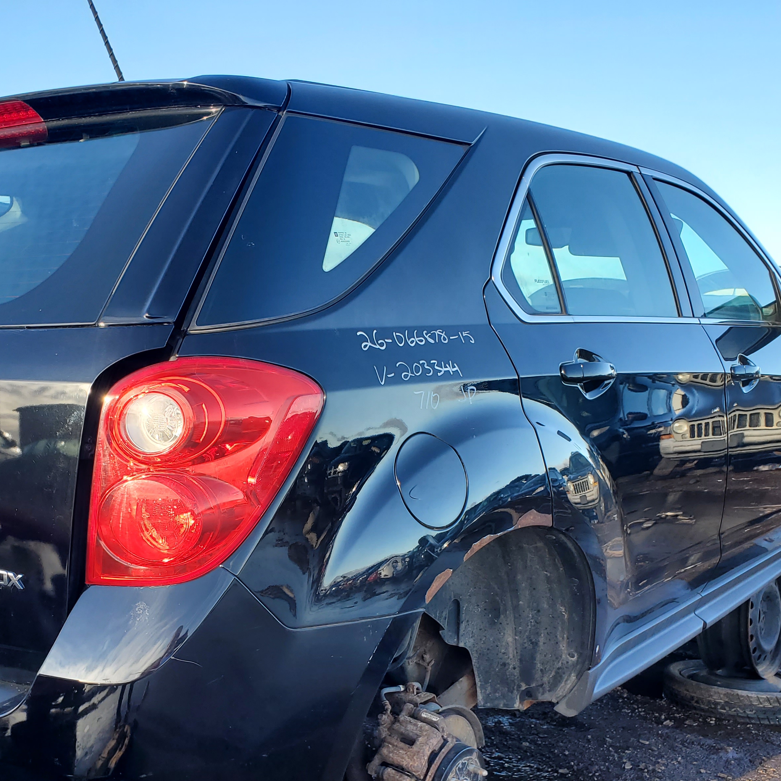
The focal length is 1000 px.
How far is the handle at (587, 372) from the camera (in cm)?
207.0
